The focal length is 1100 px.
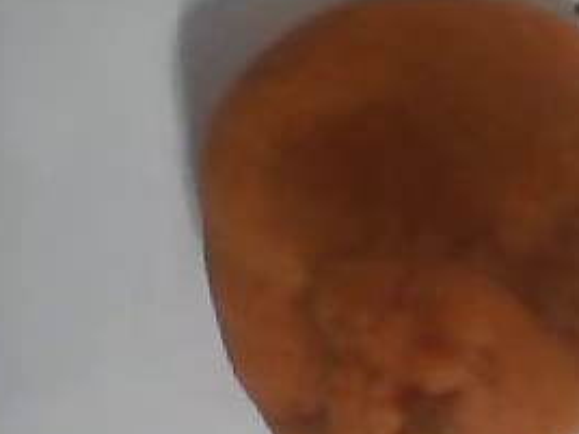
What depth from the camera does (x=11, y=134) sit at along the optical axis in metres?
0.206

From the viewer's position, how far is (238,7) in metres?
0.197

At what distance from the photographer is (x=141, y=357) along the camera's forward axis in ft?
0.719

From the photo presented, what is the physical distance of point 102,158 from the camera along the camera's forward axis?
0.207 m

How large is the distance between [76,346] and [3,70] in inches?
2.17

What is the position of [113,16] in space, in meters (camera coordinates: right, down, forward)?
(-0.032, -0.036, 0.199)

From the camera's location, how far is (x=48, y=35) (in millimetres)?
200

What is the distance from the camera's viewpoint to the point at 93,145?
206 mm

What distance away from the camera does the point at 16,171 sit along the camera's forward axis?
8.18 inches

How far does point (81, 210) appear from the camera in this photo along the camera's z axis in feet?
0.689

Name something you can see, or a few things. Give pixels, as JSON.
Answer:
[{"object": "orange", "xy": [446, 247]}]

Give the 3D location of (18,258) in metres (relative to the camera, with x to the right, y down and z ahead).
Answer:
(-0.051, 0.007, 0.213)
